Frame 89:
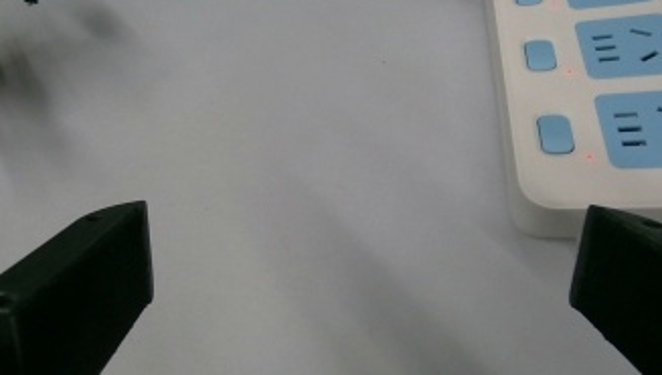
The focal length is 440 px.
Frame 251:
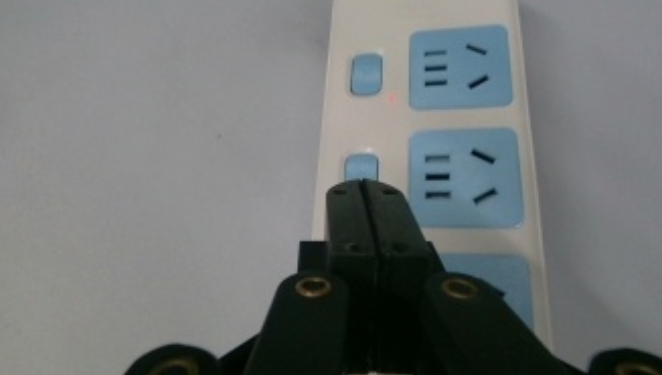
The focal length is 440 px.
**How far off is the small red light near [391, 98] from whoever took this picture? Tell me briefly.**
Roughly 6.2 inches.

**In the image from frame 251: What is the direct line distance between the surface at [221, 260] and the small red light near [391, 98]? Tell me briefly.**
Best guess: 3.7 inches.

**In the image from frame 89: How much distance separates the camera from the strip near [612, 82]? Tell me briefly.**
Close to 7.0 inches.

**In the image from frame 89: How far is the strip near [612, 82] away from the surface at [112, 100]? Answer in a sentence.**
It's about 11.1 inches.

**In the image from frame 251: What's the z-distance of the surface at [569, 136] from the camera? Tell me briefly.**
Roughly 6.6 inches from the viewpoint.

